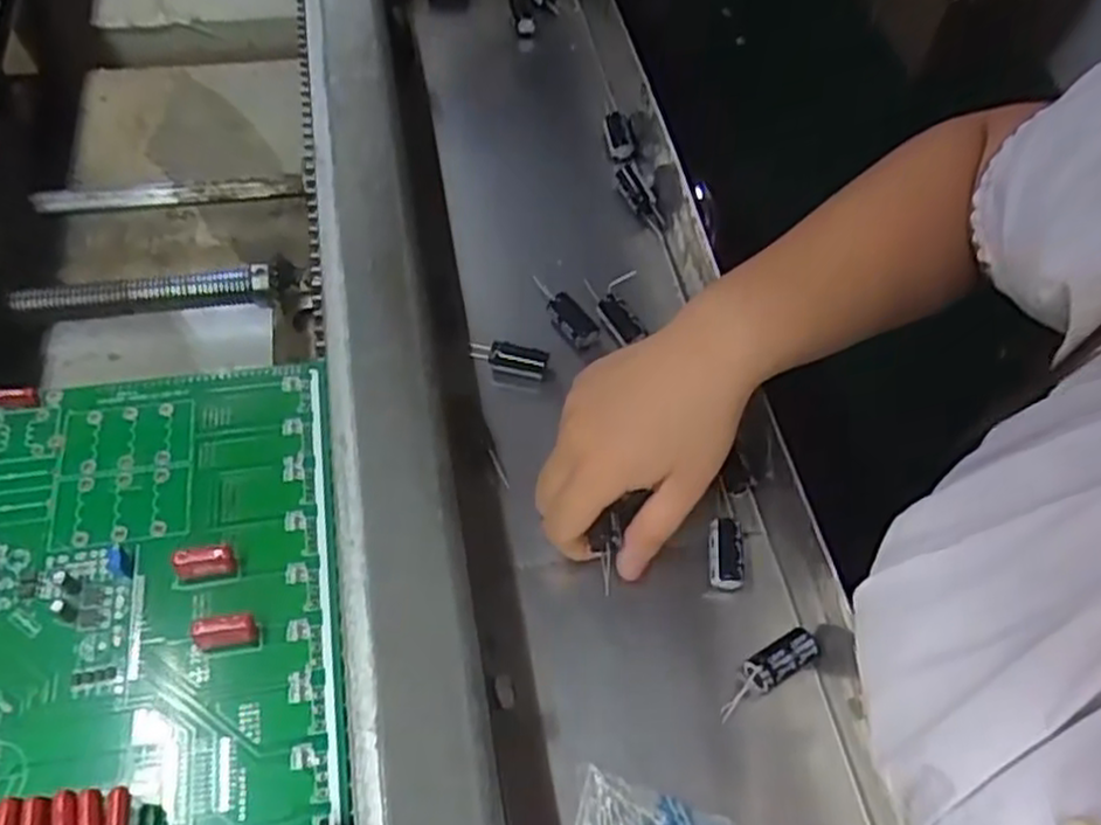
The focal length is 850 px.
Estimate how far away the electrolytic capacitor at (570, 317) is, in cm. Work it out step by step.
Endpoints: (532, 277), (595, 342)
Real size ≈ 5.0 cm
Apparent size = √((595 − 532)² + (342 − 277)²) = 91 px
Distance = focal length × real size ÷ apparent size = 850 × 5.0 ÷ 91 = 46.7 cm
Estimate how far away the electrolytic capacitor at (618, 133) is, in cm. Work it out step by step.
Endpoints: (612, 110), (626, 161)
Real size ≈ 3.4 cm
Apparent size = √((626 − 612)² + (161 − 110)²) = 53 px
Distance = focal length × real size ÷ apparent size = 850 × 3.4 ÷ 53 = 54.5 cm
